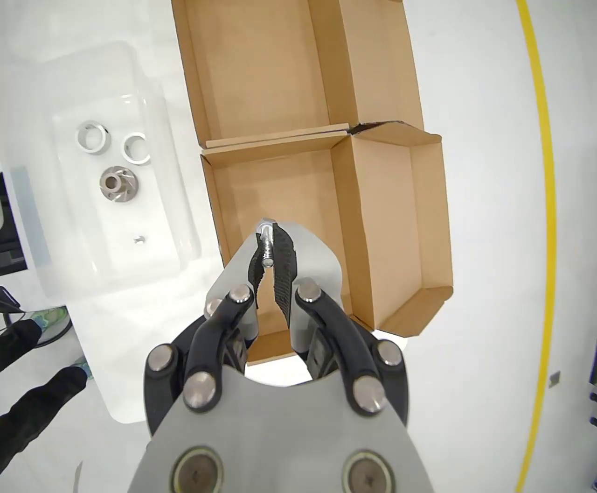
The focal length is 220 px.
Guess how far the point at (481,308) is from the lens. Report lengths in centimetres. Answer in a sentence.

The point at (481,308) sits about 109.5 cm away.

Could you tell me how far apart the point at (527,222) and the point at (450,455) really are? Report lengths in centimetres. Answer in a sentence.

They're about 163.7 cm apart.

Find the distance between the point at (374,12) and the point at (481,308). Report lengths in centimetres. Tell me briefly.

Straight line: 134.9 cm.

Which of these two is further from the camera: the point at (374,12), the point at (527,222)? Answer in a sentence.

I think the point at (527,222).

Find the depth of the point at (166,241). Report lengths in centimetres. Answer in a sentence.

I'd estimate 37.1 cm.

Along the viewing direction, how far away is the point at (450,455)? Report lengths in centimetres. Answer in a sentence.

I'd say 136.1 cm.

closest to cam between the point at (389,122) and the point at (481,393)? Answer in a sentence.

The point at (389,122) is nearer.

